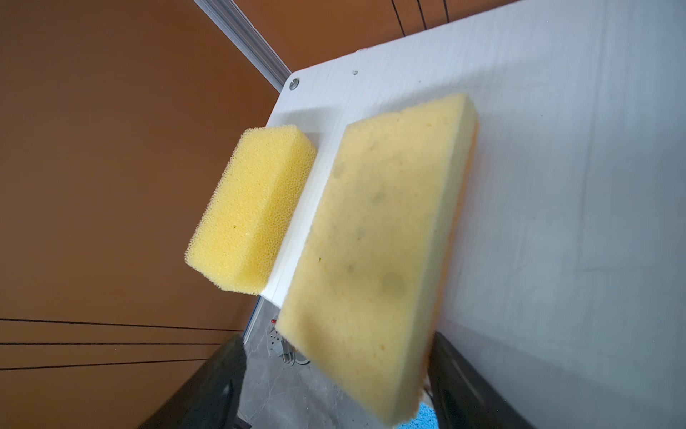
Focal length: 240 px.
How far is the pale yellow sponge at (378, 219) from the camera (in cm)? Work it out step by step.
Actual size ≈ 11.8 cm
Edge pixels: (342, 389), (402, 110)
Size in the image = √((402 - 342)² + (389 - 110)²) = 285 px
Distance from the camera = focal length · actual size / size in the image = 240 · 11.8 / 285 = 9.9 cm
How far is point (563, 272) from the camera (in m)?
0.085
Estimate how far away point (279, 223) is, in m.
0.165
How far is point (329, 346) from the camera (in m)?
0.101
